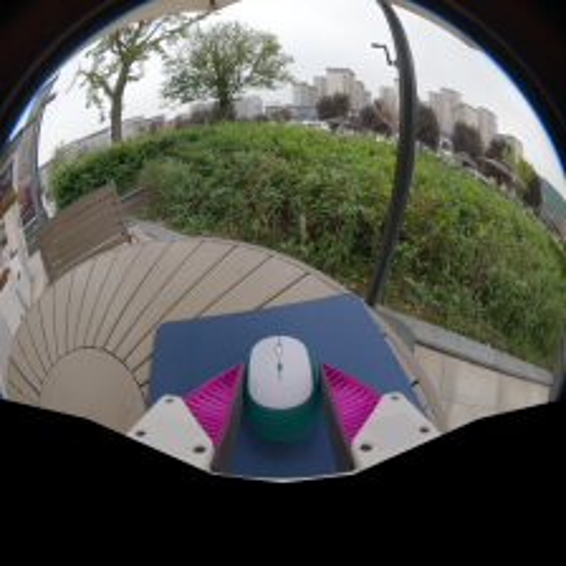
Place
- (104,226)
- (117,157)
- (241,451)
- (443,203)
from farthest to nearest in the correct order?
(117,157), (443,203), (104,226), (241,451)

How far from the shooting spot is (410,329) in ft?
3.581

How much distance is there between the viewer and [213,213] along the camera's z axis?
190.0 centimetres

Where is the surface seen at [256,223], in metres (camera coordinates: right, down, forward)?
(-0.202, -0.440, 1.618)

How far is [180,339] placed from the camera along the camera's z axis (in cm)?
21.9

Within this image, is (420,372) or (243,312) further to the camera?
(243,312)

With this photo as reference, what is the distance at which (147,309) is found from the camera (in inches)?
10.05

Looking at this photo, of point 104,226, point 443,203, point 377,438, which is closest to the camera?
point 377,438

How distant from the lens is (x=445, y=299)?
3.597 ft

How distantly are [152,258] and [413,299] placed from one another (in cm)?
133.8

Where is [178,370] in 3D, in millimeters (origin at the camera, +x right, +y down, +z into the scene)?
(-105, 88, 190)

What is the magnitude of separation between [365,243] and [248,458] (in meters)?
1.302

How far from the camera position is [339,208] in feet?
4.007

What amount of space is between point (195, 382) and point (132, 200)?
3121 mm

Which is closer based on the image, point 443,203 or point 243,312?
point 243,312

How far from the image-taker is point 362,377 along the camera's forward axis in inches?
7.37

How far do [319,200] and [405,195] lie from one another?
885mm

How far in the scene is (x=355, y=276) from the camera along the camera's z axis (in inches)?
53.47

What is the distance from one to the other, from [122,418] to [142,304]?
0.165 meters

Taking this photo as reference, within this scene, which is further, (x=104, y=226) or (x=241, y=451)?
(x=104, y=226)

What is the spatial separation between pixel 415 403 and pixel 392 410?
121 millimetres

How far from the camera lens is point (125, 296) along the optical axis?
0.271 metres

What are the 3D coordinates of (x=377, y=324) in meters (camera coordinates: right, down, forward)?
(0.111, 0.050, 0.241)
